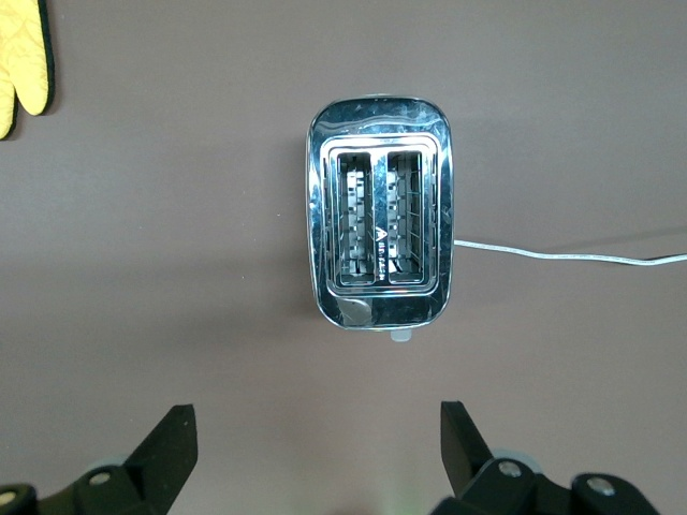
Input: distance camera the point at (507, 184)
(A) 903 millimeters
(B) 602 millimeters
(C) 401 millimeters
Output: B
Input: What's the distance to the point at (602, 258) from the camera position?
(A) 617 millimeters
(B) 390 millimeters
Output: A
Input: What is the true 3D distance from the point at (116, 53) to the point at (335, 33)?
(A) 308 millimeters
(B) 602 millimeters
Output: A
